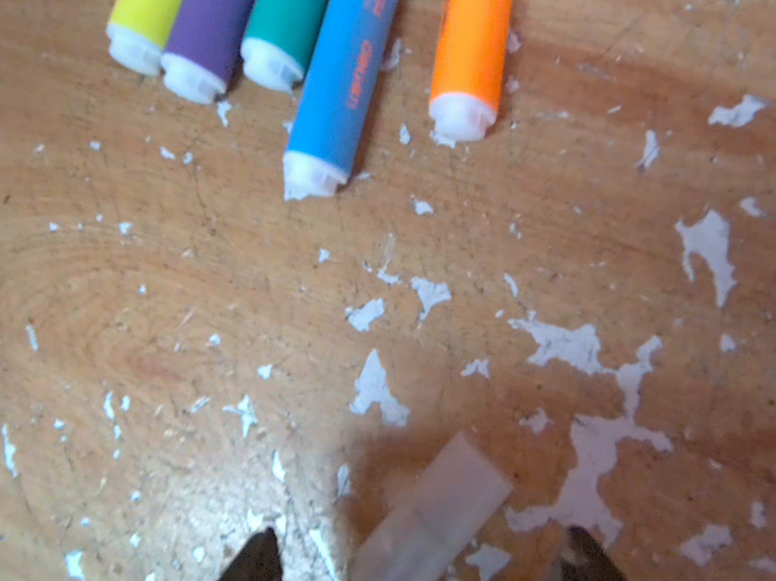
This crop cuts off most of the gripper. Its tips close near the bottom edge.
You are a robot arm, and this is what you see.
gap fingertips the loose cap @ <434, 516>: 0.7 in
